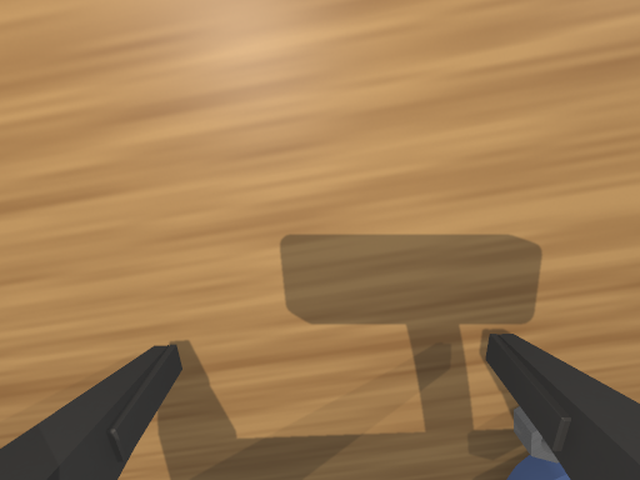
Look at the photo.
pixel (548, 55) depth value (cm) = 8
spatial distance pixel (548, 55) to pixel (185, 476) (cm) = 19
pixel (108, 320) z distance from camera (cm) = 10
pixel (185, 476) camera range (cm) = 12
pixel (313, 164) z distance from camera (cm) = 9
